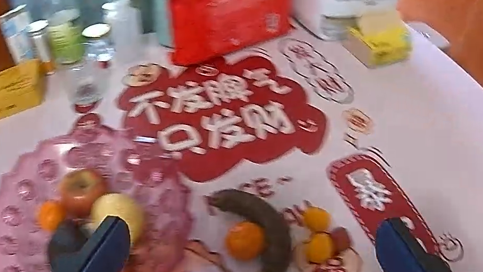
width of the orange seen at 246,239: 4.4 cm
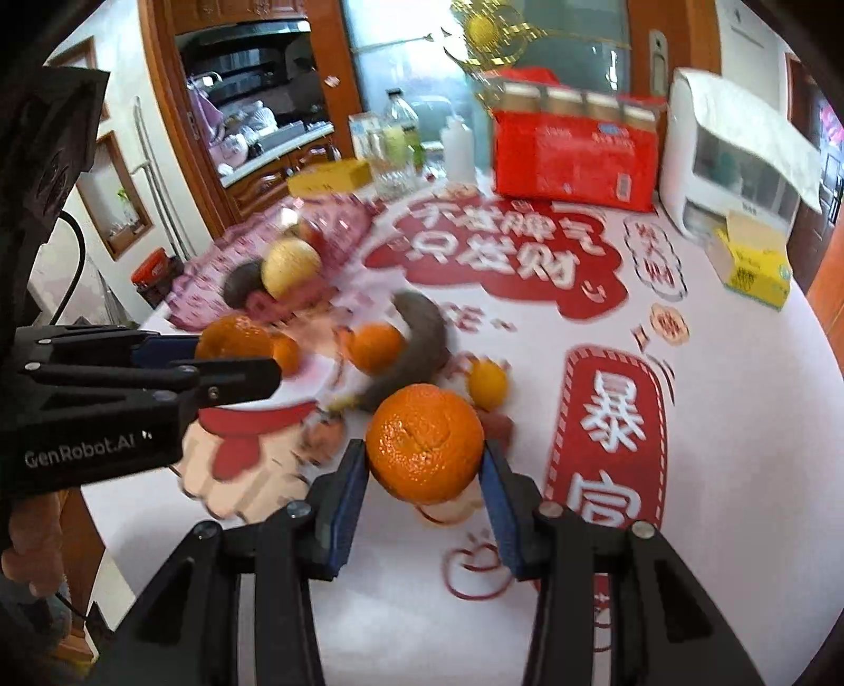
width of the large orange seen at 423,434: 4.1 cm
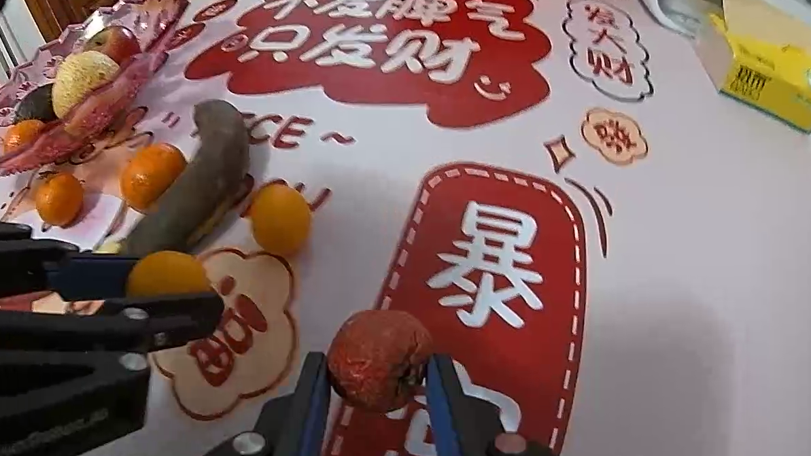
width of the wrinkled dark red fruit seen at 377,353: 2.8 cm
